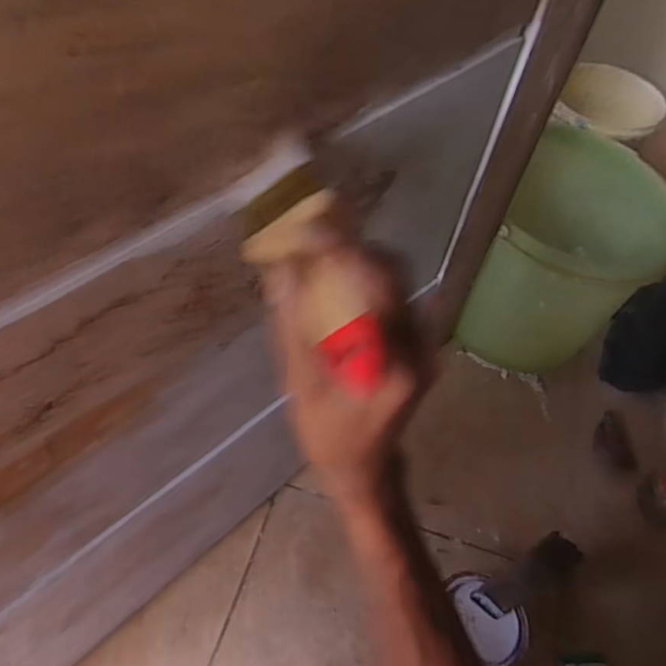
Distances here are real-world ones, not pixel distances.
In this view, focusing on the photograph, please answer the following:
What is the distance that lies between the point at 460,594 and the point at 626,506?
0.352m

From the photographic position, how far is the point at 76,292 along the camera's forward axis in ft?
0.898

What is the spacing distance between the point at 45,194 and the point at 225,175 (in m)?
0.101

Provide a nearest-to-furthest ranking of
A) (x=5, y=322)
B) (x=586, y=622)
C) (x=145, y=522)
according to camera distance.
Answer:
(x=5, y=322) < (x=145, y=522) < (x=586, y=622)

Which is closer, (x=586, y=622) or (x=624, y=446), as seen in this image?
(x=586, y=622)

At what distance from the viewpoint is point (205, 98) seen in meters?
0.263

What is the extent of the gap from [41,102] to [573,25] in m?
0.463

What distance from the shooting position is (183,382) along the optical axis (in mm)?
390

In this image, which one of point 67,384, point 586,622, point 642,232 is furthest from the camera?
point 642,232

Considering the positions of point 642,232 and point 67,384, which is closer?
point 67,384

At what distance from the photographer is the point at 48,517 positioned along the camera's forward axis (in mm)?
372

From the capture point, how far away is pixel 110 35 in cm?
21.3

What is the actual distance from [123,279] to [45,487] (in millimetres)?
169

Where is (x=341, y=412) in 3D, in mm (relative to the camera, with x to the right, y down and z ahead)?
(3, 39, 242)

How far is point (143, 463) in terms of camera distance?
42.3 centimetres

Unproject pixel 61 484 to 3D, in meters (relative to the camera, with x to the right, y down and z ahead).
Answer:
(-0.196, 0.111, 0.360)

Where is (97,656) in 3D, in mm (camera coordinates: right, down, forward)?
(-278, 382, 563)

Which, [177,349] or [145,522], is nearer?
[177,349]

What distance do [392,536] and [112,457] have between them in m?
0.226

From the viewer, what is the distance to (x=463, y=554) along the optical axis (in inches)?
26.96

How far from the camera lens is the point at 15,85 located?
19.7 centimetres

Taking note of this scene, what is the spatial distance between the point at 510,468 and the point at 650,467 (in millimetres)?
195

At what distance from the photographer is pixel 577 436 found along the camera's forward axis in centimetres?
84.7
